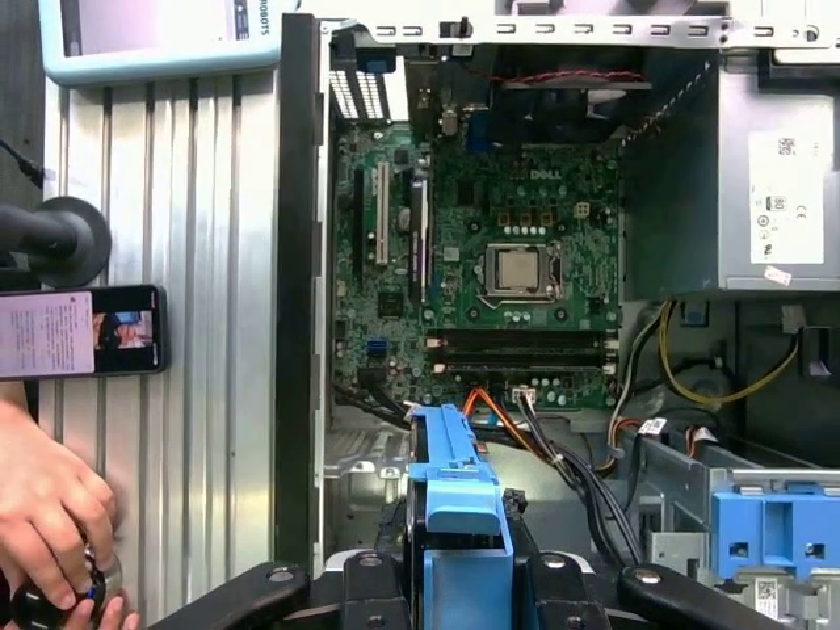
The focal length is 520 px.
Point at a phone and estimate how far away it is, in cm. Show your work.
Pixel: (106, 331)
Opposite edges: (81, 288), (84, 375)
Apparent size = sqrt((84 - 81)**2 + (375 - 288)**2) = 87 px
Actual size ~ 7.7 cm
Depth = focal length * actual size / apparent size = 520 * 7.7 / 87 = 46.0 cm
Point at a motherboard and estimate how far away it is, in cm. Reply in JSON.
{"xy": [477, 256], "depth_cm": 44.6}
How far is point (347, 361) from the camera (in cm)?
44.4
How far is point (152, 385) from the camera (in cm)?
46.6
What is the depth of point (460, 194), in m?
0.45
